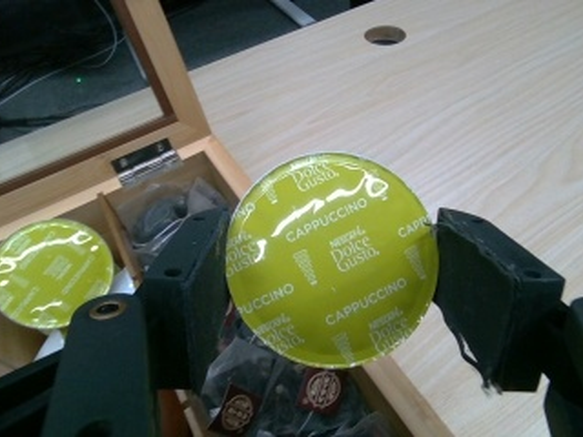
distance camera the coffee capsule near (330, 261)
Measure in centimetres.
~8.6 cm
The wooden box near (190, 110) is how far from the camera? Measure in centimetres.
~25.6 cm
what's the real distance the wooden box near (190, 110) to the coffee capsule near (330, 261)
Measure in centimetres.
~20.1 cm
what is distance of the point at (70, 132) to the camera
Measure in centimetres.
~40.0 cm
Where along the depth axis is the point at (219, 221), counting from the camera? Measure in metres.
~0.091 m
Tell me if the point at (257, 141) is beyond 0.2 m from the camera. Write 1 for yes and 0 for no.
1
